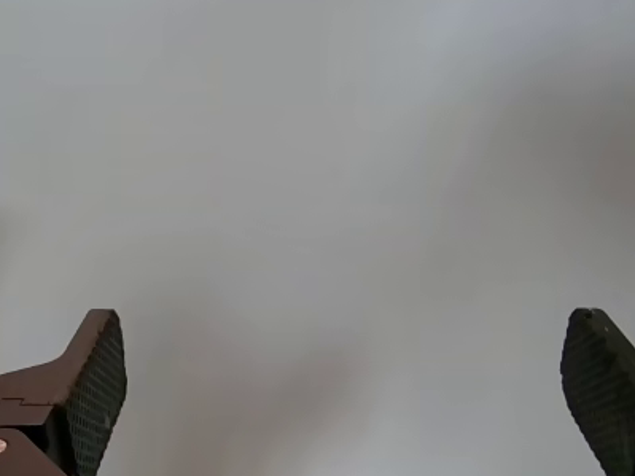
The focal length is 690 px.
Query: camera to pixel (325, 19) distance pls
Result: 494 mm
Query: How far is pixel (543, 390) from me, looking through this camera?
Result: 466 mm
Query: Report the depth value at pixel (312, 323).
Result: 445 mm
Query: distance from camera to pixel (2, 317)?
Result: 405 mm
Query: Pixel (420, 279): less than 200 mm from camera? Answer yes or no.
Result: No
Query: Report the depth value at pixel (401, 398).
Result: 448 mm
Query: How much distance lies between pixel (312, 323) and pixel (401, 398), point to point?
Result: 76 mm
